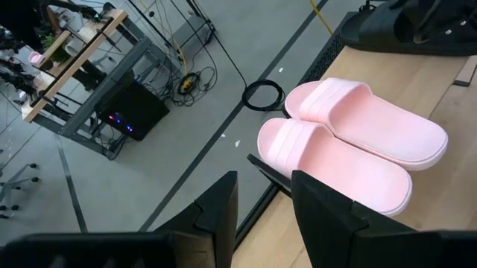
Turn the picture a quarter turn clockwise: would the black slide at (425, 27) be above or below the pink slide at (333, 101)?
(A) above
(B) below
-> (B) below
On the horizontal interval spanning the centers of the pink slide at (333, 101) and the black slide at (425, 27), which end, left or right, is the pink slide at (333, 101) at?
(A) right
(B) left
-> (B) left
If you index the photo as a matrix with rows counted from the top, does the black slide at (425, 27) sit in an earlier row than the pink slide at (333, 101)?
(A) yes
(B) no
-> (A) yes
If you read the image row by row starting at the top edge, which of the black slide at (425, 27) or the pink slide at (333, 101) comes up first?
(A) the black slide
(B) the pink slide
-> (A) the black slide
